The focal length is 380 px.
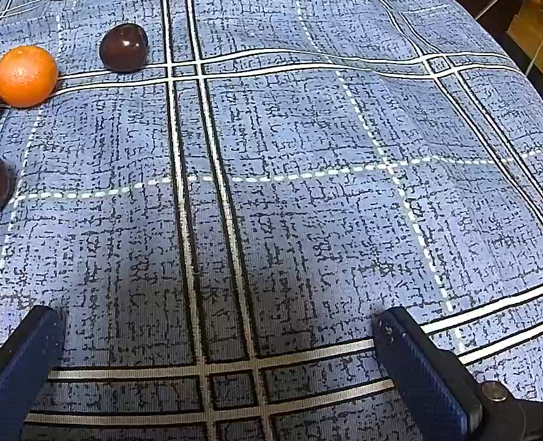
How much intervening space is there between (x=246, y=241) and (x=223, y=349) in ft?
0.125

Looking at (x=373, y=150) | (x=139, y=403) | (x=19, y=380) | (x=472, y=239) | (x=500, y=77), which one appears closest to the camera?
(x=19, y=380)

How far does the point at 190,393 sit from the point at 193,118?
0.114 m

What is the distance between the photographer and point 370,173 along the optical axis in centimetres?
15.2

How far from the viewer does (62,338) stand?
100mm

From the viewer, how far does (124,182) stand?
0.449ft

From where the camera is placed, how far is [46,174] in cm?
13.4

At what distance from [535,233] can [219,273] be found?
140mm

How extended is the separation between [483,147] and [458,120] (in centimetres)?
2.0

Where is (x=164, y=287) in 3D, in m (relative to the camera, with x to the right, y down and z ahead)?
(-0.034, 0.022, 0.116)

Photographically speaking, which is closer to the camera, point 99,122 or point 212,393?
point 212,393

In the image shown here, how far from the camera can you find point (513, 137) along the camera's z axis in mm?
175

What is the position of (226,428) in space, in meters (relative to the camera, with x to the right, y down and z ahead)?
(-0.011, 0.059, 0.095)

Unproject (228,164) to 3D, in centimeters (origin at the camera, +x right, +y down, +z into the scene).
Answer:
(-1.7, -2.2, 14.8)

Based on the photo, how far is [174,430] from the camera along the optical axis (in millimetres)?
92

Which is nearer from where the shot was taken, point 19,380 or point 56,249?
point 19,380

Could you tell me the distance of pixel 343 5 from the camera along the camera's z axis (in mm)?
233

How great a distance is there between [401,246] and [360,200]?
0.079ft

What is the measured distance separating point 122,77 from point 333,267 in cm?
14.1

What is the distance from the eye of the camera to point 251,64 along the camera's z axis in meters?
0.186

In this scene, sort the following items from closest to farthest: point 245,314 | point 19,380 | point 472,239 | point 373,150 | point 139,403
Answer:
point 19,380, point 139,403, point 245,314, point 472,239, point 373,150

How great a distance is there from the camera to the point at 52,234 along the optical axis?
0.120 metres

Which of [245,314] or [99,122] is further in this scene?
[99,122]
